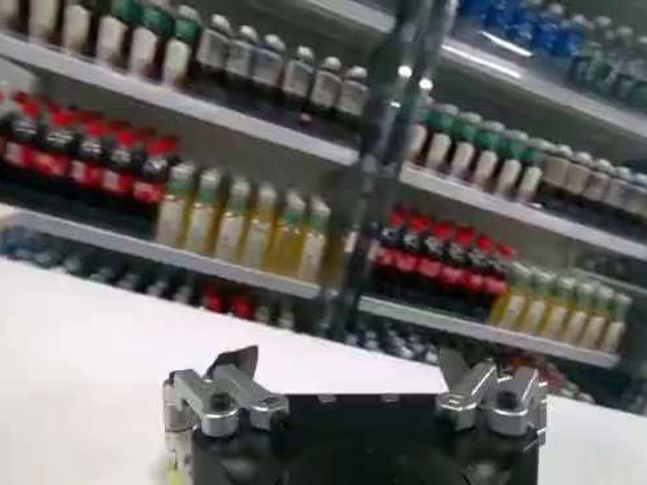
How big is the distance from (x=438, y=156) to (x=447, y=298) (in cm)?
40.7

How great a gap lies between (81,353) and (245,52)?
0.862 metres

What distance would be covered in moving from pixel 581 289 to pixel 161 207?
123.6 centimetres

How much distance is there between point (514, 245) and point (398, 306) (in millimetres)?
681

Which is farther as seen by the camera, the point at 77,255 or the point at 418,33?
the point at 77,255

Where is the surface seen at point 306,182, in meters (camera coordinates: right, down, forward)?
(-0.054, -0.189, 1.385)

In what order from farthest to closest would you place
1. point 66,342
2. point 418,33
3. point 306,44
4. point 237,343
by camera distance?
1. point 306,44
2. point 418,33
3. point 237,343
4. point 66,342

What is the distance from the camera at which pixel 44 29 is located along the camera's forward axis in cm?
98.5

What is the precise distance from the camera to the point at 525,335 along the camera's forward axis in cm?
129.6

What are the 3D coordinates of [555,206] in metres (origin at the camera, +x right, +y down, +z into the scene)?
(0.699, -0.109, 1.305)

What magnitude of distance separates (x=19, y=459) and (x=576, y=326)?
1.438m

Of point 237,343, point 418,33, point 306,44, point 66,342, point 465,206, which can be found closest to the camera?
point 66,342

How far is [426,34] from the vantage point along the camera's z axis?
1.006 metres

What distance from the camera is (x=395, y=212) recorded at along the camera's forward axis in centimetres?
119.0

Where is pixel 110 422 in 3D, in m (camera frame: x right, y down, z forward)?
(-0.172, 0.145, 0.347)

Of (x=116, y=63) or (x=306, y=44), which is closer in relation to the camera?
(x=116, y=63)

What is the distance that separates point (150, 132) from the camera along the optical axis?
1217mm

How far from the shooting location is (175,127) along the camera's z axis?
1303 millimetres

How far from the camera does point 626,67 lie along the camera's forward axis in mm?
1277

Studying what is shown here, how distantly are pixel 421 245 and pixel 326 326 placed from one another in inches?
14.15

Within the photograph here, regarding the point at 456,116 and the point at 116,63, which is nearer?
the point at 116,63

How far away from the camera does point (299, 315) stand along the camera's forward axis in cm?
130.7

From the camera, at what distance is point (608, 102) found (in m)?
1.304
